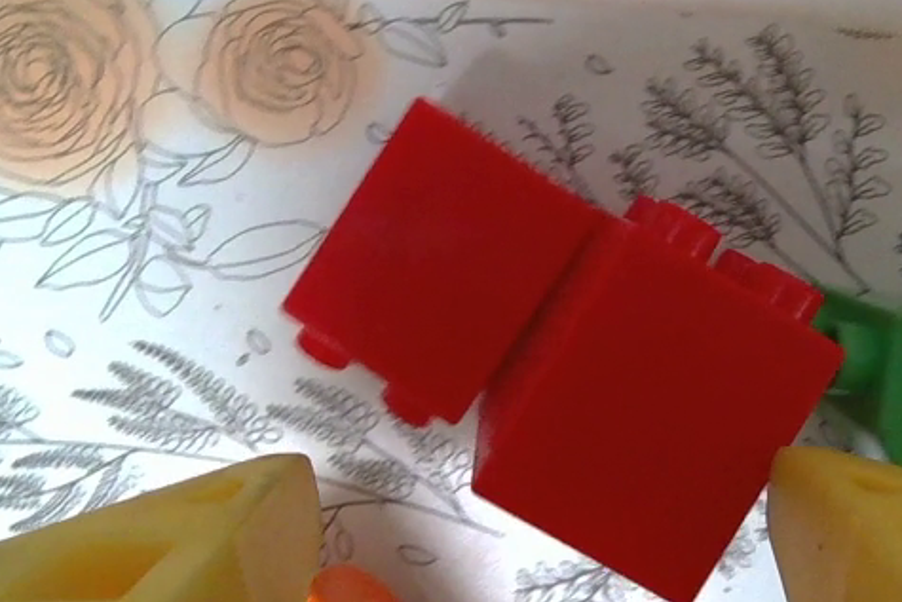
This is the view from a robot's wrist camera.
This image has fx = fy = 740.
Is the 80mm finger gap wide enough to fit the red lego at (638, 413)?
Yep
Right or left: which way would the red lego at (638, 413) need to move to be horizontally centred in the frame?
left
